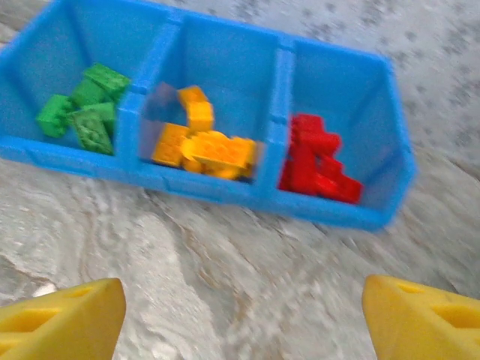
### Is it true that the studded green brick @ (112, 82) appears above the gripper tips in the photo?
yes

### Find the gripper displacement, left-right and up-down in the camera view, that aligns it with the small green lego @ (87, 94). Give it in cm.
21.5 cm to the left, 0.8 cm up

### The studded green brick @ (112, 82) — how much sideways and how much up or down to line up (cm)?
18.4 cm to the left, 2.1 cm up

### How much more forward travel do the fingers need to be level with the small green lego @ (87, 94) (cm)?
~35.1 cm

